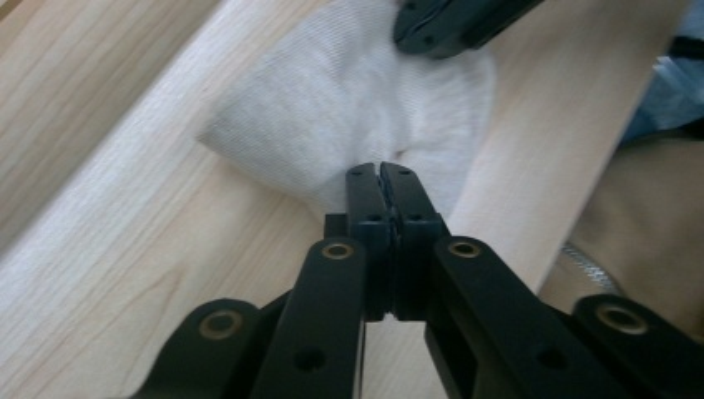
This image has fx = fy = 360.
How far does the camera sit from the spot at pixel x=570, y=54, in inches? Tell me briefly. Answer: The camera is 6.4 in from the spot at pixel x=570, y=54.
How far does the camera sit from the spot at pixel x=525, y=241, in inches? Tell me briefly. Answer: The camera is 6.0 in from the spot at pixel x=525, y=241.
How far does the camera sit from the spot at pixel x=296, y=117, in inches? Tell me briefly. Answer: The camera is 3.5 in from the spot at pixel x=296, y=117.
How far does the camera sit from the spot at pixel x=311, y=82, in inches? Tell me briefly. Answer: The camera is 3.5 in from the spot at pixel x=311, y=82.
How far does the camera sit from the spot at pixel x=130, y=341, in inches? Tell me briefly. Answer: The camera is 4.5 in from the spot at pixel x=130, y=341.
How far does the camera sit from the spot at pixel x=661, y=308, in inches? Tell me briefly. Answer: The camera is 7.0 in from the spot at pixel x=661, y=308.
